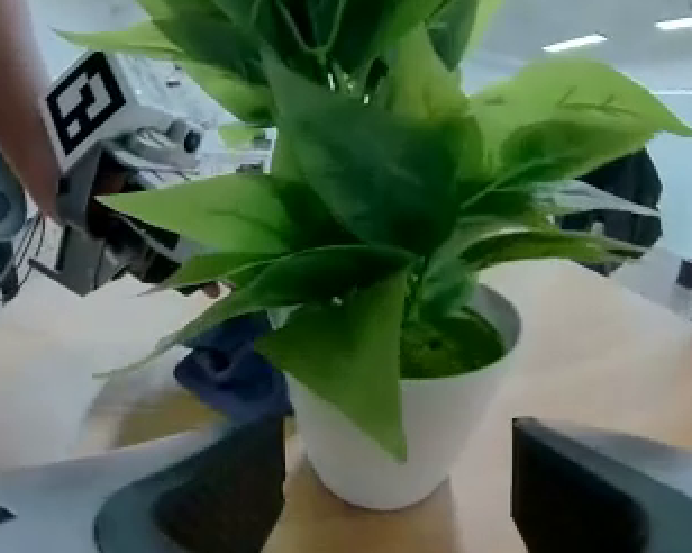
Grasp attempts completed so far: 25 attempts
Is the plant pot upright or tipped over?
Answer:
Upright
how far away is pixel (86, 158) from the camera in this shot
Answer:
18.0 cm
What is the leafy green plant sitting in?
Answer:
The plant is in a white pot.
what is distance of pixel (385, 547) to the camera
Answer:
15.1 cm
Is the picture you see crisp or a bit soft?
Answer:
It is a bit soft and blurry, especially in the background.
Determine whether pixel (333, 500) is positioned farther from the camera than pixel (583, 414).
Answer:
nope
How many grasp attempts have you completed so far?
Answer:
I have completed 25 grasp attempts so far.
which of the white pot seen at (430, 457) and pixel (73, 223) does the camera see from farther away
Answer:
pixel (73, 223)
